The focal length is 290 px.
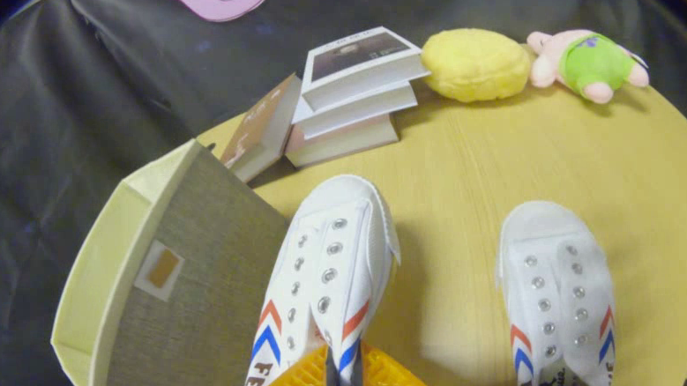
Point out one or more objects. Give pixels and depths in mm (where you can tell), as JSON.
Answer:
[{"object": "yellow plush cushion", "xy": [475, 64], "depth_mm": 312}, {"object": "storage box", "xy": [190, 304], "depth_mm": 191}, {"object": "white canvas shoe", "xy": [333, 255]}, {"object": "wooden table", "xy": [481, 164], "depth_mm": 293}]

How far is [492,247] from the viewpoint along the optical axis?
0.740ft

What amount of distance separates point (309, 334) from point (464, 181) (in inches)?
9.28

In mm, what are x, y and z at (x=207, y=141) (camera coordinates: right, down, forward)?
(-379, -179, 746)

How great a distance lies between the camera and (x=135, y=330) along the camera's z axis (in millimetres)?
138

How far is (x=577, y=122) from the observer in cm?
27.0

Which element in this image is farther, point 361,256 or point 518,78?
point 518,78

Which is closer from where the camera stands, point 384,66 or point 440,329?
point 440,329

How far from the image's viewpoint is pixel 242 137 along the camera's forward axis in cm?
47.9

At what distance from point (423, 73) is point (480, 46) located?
0.098 meters

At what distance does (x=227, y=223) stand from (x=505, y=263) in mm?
243

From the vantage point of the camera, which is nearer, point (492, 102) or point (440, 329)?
point (440, 329)

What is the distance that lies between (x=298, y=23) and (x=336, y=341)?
861 millimetres

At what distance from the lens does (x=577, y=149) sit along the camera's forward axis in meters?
0.248

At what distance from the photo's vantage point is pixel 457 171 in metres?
0.301

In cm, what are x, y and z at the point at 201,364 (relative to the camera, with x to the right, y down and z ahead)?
(-11.9, 15.4, 17.4)

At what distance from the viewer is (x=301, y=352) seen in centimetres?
12.1

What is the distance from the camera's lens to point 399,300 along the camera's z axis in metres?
0.230
